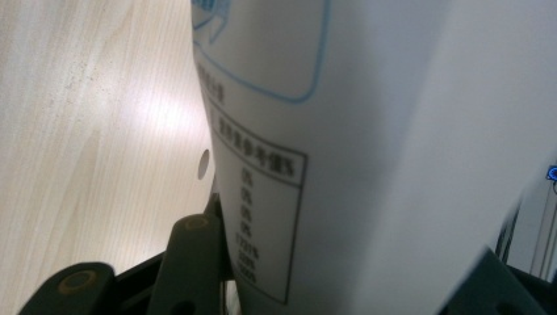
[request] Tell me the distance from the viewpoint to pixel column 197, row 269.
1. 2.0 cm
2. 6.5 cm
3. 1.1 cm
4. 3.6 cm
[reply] 2. 6.5 cm
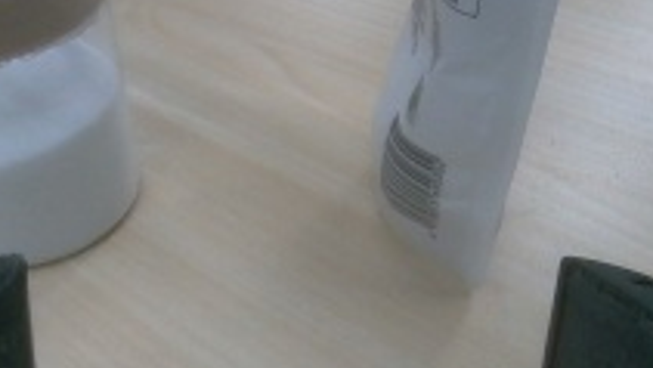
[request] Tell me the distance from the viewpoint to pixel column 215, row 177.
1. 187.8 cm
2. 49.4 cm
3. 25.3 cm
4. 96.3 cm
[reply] 3. 25.3 cm
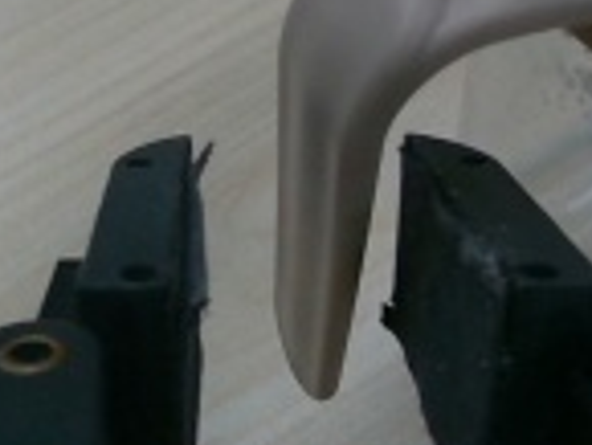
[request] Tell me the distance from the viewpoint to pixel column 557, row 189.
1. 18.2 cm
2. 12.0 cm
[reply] 1. 18.2 cm
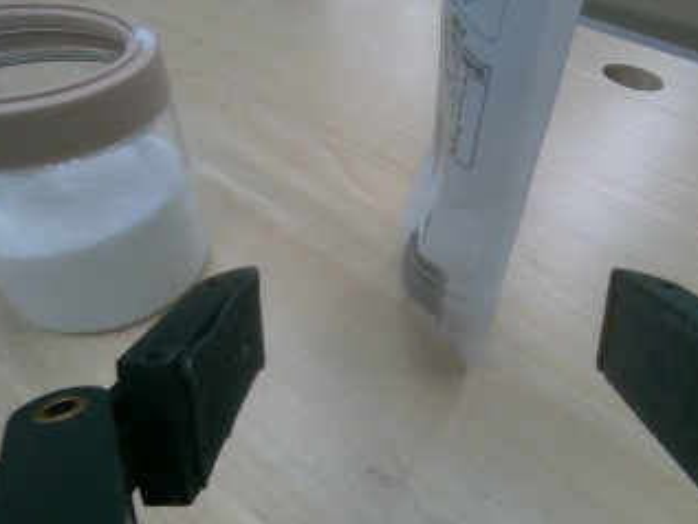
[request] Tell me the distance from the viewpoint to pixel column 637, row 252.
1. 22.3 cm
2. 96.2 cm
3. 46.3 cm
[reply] 1. 22.3 cm
